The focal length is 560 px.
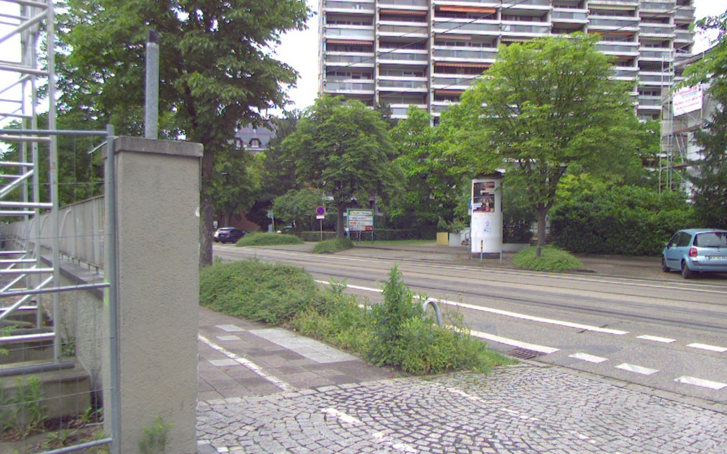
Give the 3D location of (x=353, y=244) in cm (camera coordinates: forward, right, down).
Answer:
(4083, -76, 122)

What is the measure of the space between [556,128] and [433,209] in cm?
2577

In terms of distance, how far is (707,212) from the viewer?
24.4 meters

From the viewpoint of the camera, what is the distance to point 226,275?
37.9ft

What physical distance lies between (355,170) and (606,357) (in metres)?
31.2

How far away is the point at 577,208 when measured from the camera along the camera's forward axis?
29960 millimetres

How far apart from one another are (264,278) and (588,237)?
22.4 meters

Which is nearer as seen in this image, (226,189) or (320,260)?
(320,260)

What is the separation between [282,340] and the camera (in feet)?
25.2

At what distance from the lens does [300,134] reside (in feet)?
128

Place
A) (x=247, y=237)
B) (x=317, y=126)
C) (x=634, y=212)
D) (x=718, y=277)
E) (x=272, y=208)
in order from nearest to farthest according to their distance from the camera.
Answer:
(x=718, y=277) < (x=634, y=212) < (x=317, y=126) < (x=247, y=237) < (x=272, y=208)

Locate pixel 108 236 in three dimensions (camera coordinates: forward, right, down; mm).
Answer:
(3403, -1549, 56)

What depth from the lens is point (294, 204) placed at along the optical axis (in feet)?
186

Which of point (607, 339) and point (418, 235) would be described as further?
point (418, 235)

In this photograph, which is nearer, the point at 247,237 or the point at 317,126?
the point at 317,126

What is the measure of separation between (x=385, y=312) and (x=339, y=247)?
31.2 m

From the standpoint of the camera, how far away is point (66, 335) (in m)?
5.88

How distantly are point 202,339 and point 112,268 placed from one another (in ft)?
14.5

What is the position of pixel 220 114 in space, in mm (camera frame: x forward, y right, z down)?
(14465, -3652, -2771)

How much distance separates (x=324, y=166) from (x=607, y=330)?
30577 mm

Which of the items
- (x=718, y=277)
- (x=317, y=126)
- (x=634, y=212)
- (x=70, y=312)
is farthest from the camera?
(x=317, y=126)

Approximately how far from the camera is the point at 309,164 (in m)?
42.8

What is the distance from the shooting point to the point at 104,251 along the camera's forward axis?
10.8ft
